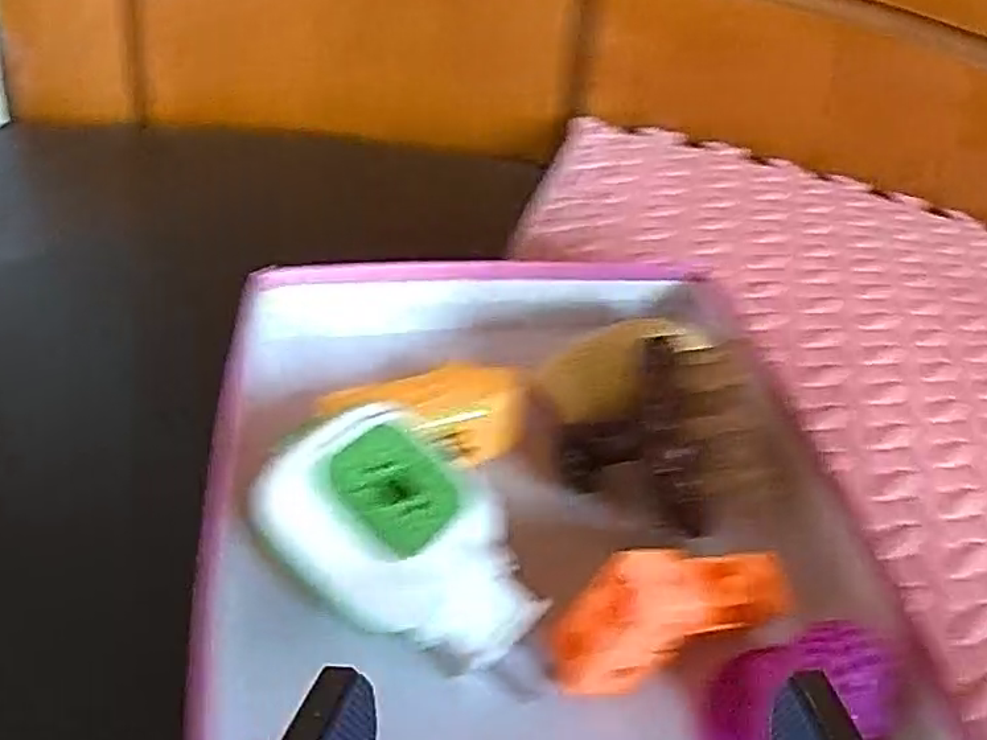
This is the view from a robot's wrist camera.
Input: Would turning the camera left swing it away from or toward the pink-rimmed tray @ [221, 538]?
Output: toward
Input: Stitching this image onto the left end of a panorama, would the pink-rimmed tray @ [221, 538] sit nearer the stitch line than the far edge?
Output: no
